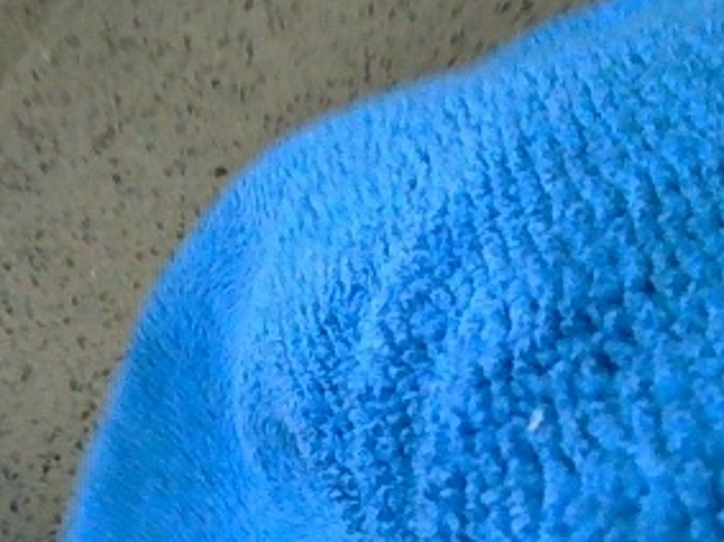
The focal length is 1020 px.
What is the depth value of point column 482, row 49 (cm)? No need to be exact.
Answer: 26 cm
How far does the camera sit from point column 136, row 244 (cm)? No need to be exact.
Answer: 26 cm
Point column 548, row 356 is how far from the camera (cm)? No need to be exact.
Answer: 6 cm
Order point column 1, row 1 and point column 497, row 443 by distance to the camera: which is closest?
Answer: point column 497, row 443
Give the depth of point column 262, row 60 relative to the camera. I need it in cm. No need to be exact.
Answer: 26 cm
distance camera point column 367, row 384
I need it in cm. No need to be exact.
Answer: 7 cm
What's the 3D distance point column 497, row 443 to point column 1, row 1 (cm)? No need to be exact.
Answer: 25 cm
